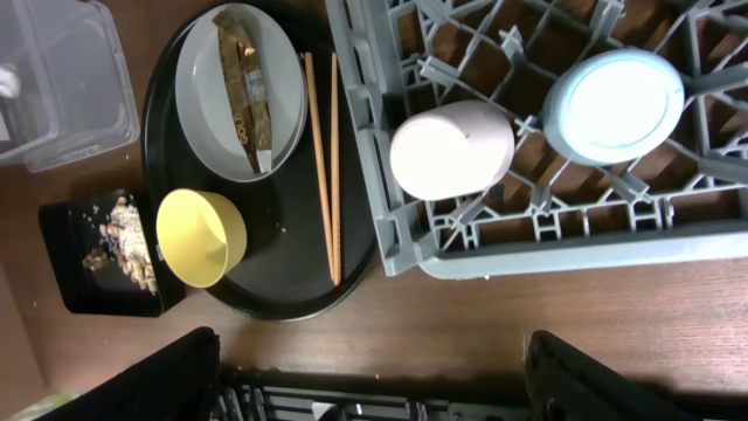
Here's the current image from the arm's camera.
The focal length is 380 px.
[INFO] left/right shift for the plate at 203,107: left 20.7 cm
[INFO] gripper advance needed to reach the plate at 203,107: 39.9 cm
